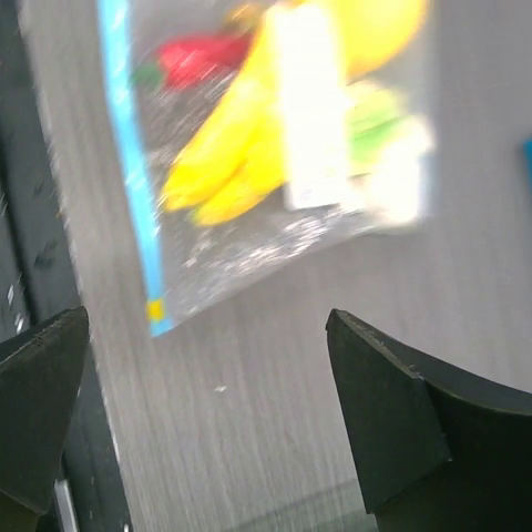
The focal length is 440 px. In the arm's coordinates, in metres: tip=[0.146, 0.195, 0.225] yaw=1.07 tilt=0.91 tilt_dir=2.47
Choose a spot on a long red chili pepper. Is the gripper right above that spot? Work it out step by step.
Long red chili pepper: pixel (192, 58)
Going straight down, the gripper lands at: (164, 296)
Offset right in the image: about 0.012 m
Offset up in the image: about 0.148 m
Image right, in the arm's axes = (cos(yaw), sin(yaw)) = (cos(1.07), sin(1.07)) = (0.480, 0.877)
Image up, in the arm's axes = (-sin(yaw), cos(yaw)) = (-0.877, 0.480)
Move = offset right * image right + offset up * image up = 0.012 * (0.480, 0.877) + 0.148 * (-0.877, 0.480) = (-0.124, 0.082) m
Goal = tip + move = (0.146, 0.195) + (-0.124, 0.082) = (0.022, 0.277) m
Length of the move = sqrt((-0.124)^2 + 0.082^2) = 0.149 m
Lined up (within 0.02 m)? 0.149 >= 0.02, so no
